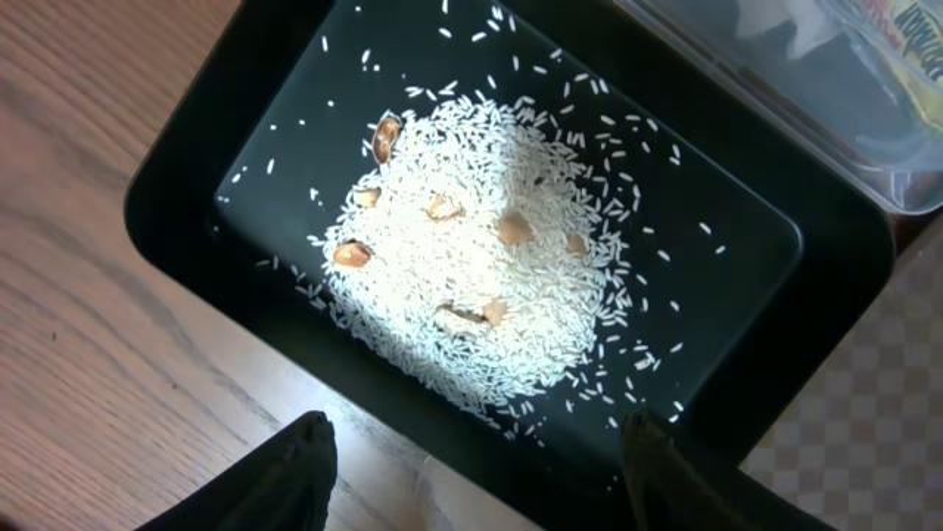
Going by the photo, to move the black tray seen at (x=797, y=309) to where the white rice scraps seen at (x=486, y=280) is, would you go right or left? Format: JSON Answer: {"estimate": "left"}
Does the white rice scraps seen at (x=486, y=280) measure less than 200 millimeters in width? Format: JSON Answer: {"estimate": true}
